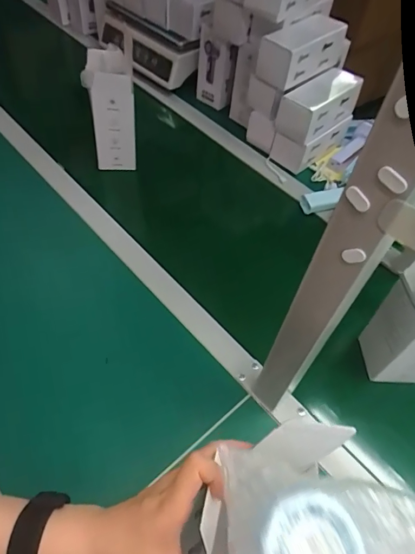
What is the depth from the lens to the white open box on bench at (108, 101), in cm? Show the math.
Edge pixels: (100, 49), (124, 170)
Physical span across the line of sight ≈ 23.0 cm
Span in pixels = sqrt((124 - 100)^2 + (170 - 49)^2) = 123 px
Focal length ≈ 400 px
Depth = focal length * physical span / span in pixels = 400 * 23.0 / 123 = 74.8 cm
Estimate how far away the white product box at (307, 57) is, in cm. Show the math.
Edge pixels: (255, 70), (346, 32)
Physical span across the line of sight ≈ 19.1 cm
Span in pixels = sqrt((346 - 255)^2 + (70 - 32)^2) = 99 px
Depth = focal length * physical span / span in pixels = 400 * 19.1 / 99 = 77.2 cm
